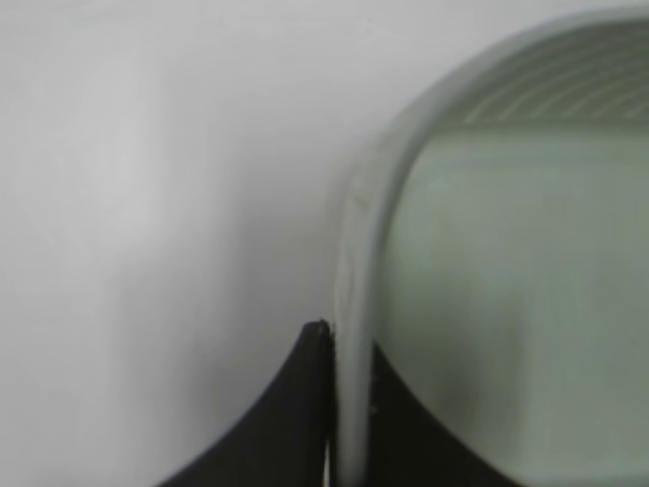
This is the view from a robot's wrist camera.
depth from camera for the spot at pixel column 191, row 430
Answer in a sentence.
Answer: The distance between the lens and the spot at pixel column 191, row 430 is 20.2 cm.
Say the depth of the spot at pixel column 112, row 149. Answer in a sentence.
Answer: The spot at pixel column 112, row 149 has a depth from the camera of 17.7 cm.
Find the real distance, not the image one, between the spot at pixel column 244, row 35 and the spot at pixel column 110, row 64. Answer in a sentence.
Answer: The straight-line distance between the spot at pixel column 244, row 35 and the spot at pixel column 110, row 64 is 4.8 cm.
